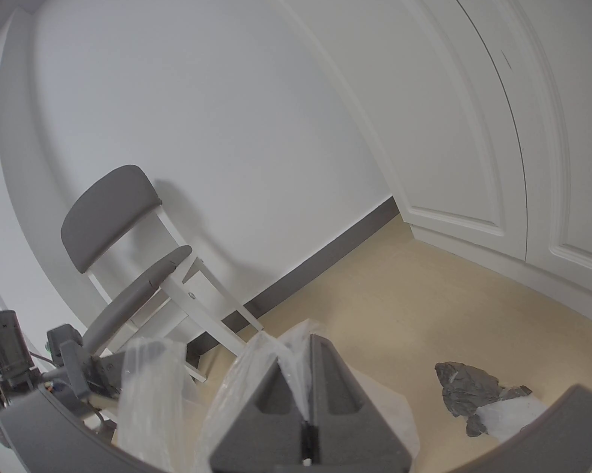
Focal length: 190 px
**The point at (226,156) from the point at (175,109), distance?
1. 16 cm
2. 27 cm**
2

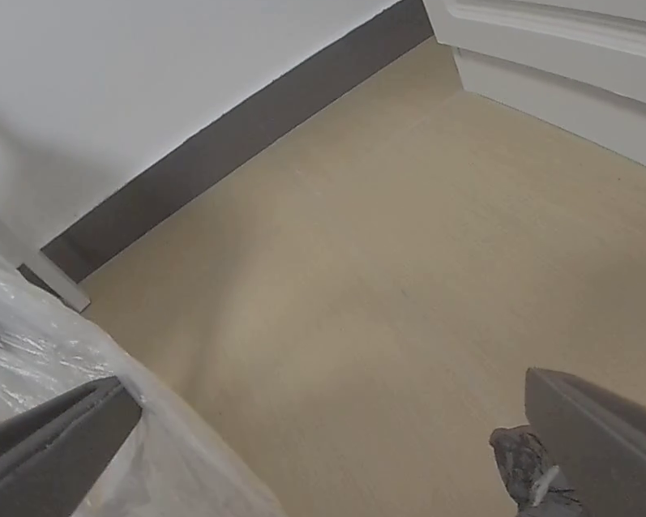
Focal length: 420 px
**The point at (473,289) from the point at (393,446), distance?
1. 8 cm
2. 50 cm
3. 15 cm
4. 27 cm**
3

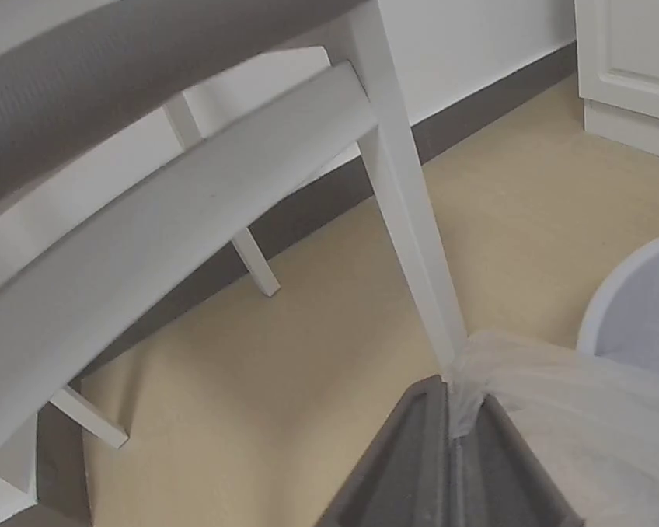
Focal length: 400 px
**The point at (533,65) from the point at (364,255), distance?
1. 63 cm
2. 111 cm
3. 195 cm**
1

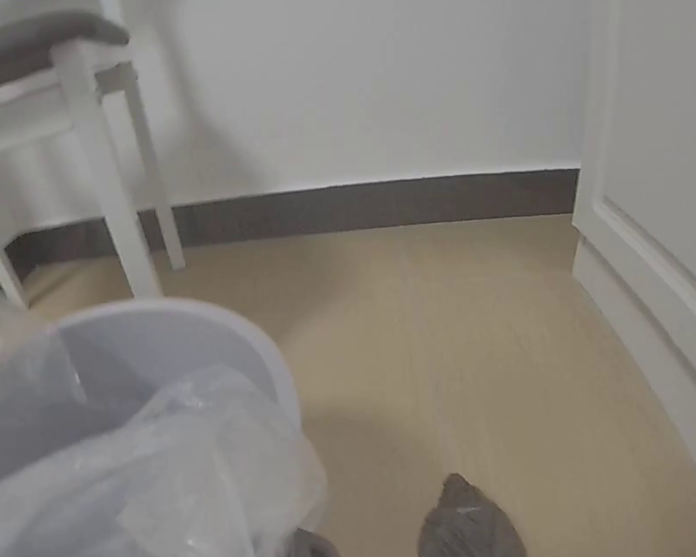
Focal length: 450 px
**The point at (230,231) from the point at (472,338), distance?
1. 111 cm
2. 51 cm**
2

